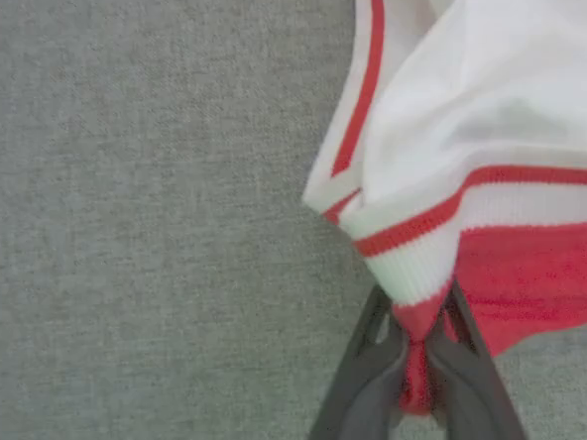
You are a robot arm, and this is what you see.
depth of the surface at (19, 332) Answer: 152mm
For this image, determine the depth of the surface at (110, 147). Answer: 157mm
Of the two, the surface at (75, 119) and the surface at (393, 61), which is closest to the camera? Answer: the surface at (393, 61)
Could you estimate how far the surface at (80, 363) is from the camera? Answer: 147mm
what depth is the surface at (325, 222) at Answer: 140mm
What distance separates the surface at (110, 147) from the surface at (80, 363)? Answer: 63mm
In this picture, how far from the camera is the surface at (15, 199)? Answer: 160mm
